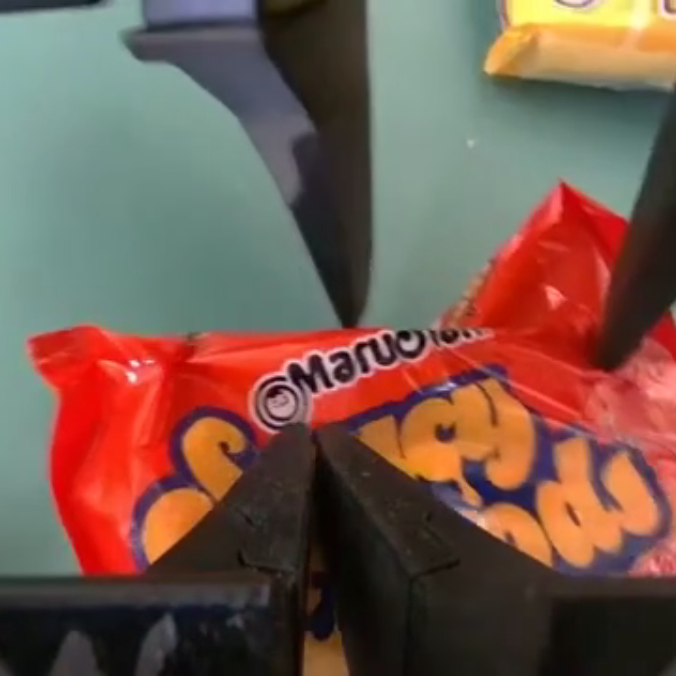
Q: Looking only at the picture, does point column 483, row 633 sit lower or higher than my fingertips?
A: lower
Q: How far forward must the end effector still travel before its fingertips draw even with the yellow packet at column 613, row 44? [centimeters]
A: 11 cm
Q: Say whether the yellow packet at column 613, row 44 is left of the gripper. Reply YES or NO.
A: NO
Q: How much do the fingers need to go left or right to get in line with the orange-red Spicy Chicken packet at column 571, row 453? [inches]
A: right 2 in
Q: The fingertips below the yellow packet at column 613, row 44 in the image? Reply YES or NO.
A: YES
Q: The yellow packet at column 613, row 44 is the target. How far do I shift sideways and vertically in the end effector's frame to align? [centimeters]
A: right 10 cm, then up 8 cm
